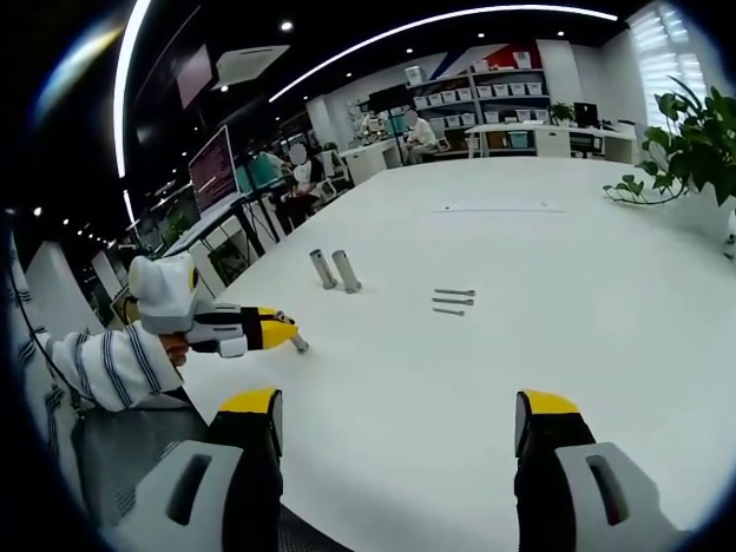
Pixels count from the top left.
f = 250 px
[request] How much more remote from the camera is the surface at (464, 111) than the surface at (576, 155) in mm? Reply in plain English.
[reply] Just about 1575 millimeters.
[request] How much distance separates the camera from the surface at (375, 277) in mm? Reply in plain English.
[reply] Around 391 millimeters.
[request] closest to cam between the surface at (330, 339) and the surface at (359, 91)? Reply in plain English.
[reply] The surface at (330, 339), by the look of it.
